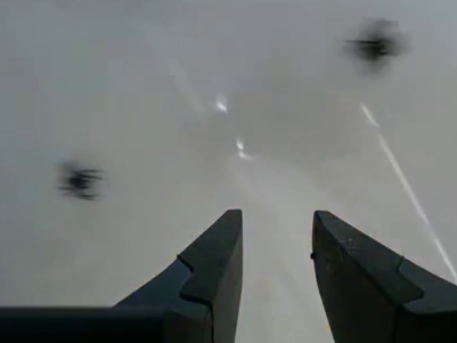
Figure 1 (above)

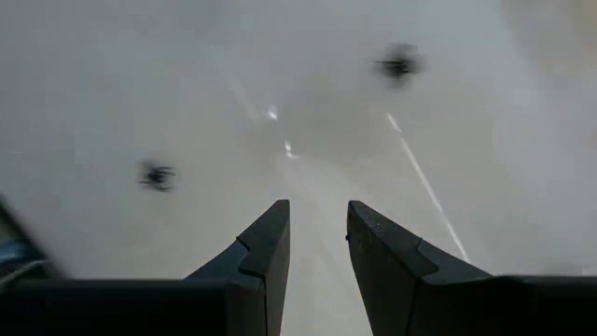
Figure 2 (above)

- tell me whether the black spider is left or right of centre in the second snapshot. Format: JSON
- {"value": "left"}
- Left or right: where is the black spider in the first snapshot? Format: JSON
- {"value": "left"}
